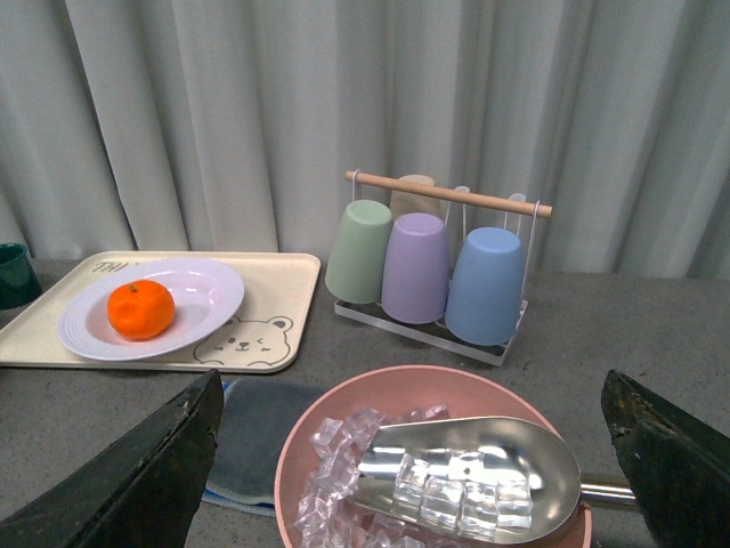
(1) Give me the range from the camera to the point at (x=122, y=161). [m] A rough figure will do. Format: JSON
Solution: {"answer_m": 0.65}
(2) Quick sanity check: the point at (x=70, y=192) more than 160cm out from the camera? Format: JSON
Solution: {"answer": false}
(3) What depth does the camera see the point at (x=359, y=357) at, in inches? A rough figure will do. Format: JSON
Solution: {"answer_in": 21}
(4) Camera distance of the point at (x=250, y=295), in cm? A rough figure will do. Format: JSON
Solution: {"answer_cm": 64}
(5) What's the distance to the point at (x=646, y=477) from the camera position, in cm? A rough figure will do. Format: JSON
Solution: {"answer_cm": 9}
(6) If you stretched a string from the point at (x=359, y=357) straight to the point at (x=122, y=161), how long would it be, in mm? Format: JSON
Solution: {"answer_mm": 447}
